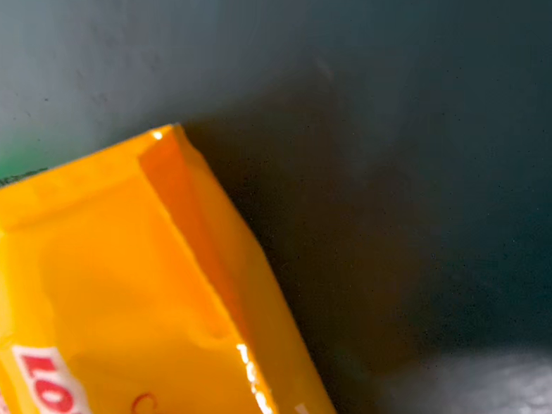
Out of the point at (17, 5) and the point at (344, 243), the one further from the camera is the point at (17, 5).
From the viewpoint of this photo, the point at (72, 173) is 9.0 cm away.
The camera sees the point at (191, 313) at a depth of 9.2 cm.
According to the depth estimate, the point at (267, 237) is 11.0 cm from the camera.
